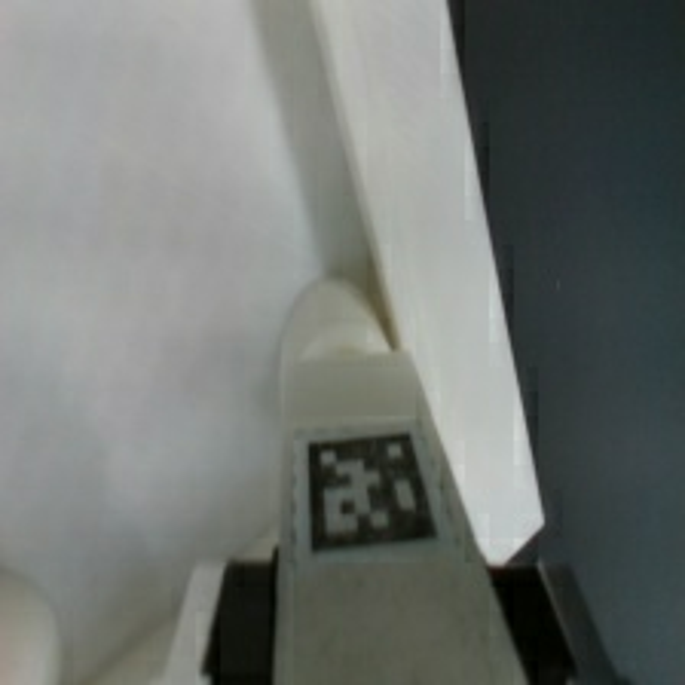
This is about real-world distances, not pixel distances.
A straight line from pixel (x=178, y=188) to pixel (x=472, y=423) would be 8.9cm long.
The direct distance between pixel (x=157, y=350) and pixel (x=246, y=356) works out to 2.5cm.
Straight-line distance, pixel (x=463, y=405) to pixel (x=637, y=84): 8.4cm.
Pixel (x=178, y=188) has a depth from the camera of 13.4cm.
The distance from the camera to pixel (x=246, y=356) is 14.5cm.
Measured from the camera, pixel (x=472, y=423) is 13.2cm away.
Looking through the camera, pixel (x=463, y=405) is about 13.1cm away.
The distance between the camera and pixel (x=637, y=84) comes out to 15.2cm.
